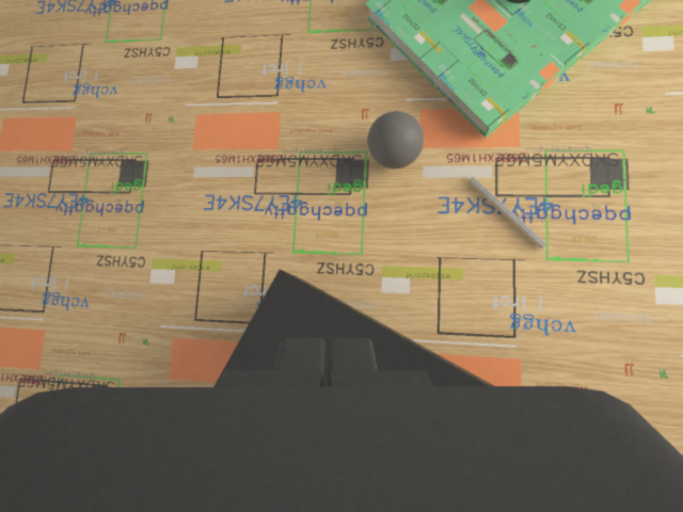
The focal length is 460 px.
distance from the ball located at column 395, row 140 to the spot at column 61, row 20 ... 35.7 centimetres.
depth diff the spot at column 371, row 86 - the ball located at column 395, row 140 ... 5.3 centimetres.
the spot at column 561, row 171 range from camera ... 34.6 centimetres.
the spot at column 287, row 90 depth from viewpoint ... 39.1 centimetres.
sensor-to-spot at column 626, row 258 distance ... 33.0 centimetres.
